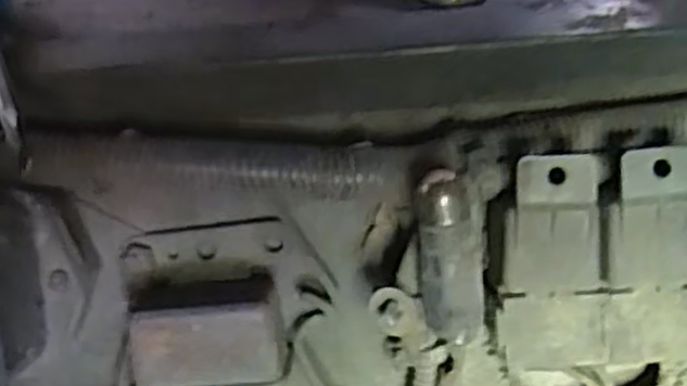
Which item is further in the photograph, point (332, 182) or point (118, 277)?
point (118, 277)

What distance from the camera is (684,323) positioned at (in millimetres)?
244

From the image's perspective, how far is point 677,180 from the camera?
0.752 ft

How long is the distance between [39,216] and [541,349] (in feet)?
0.531

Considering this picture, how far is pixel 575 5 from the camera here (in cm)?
26.6

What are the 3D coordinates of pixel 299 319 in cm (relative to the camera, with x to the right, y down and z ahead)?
(-1.6, 4.5, 28.2)

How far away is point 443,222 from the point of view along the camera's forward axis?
234mm

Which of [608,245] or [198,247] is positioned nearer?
[608,245]

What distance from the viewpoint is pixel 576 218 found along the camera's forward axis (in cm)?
23.5

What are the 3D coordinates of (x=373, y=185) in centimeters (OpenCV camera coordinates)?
(1.0, -0.2, 25.4)

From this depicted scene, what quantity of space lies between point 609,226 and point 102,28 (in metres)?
0.186

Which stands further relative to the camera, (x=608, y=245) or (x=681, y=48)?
(x=681, y=48)

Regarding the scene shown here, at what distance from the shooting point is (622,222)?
0.236 metres

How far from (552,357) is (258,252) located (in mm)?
103

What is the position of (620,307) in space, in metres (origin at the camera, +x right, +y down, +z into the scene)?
(0.082, 0.034, 0.243)

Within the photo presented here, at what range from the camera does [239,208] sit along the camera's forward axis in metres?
0.279

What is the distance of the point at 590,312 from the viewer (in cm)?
24.5

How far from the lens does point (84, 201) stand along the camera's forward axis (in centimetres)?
27.3

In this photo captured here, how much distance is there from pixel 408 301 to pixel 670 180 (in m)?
0.083

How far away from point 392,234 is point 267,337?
57mm

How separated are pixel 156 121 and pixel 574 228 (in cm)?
13.8
